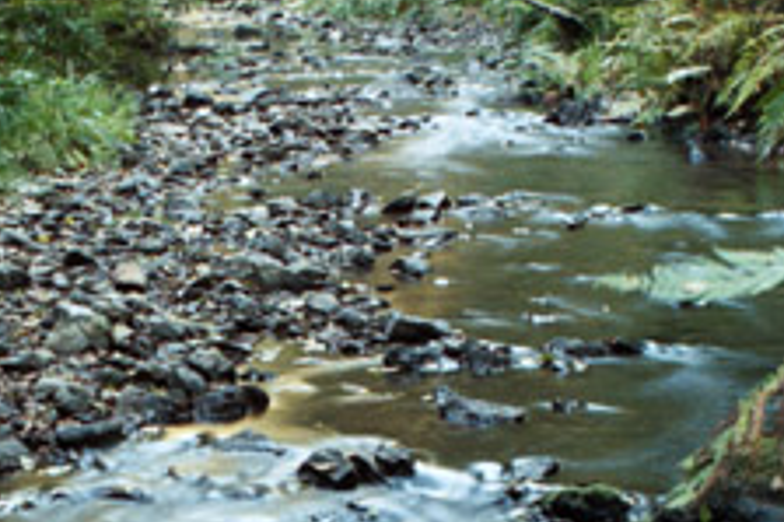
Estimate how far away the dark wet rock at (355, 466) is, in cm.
465.0
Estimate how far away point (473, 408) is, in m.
5.168
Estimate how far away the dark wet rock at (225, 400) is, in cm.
527.7
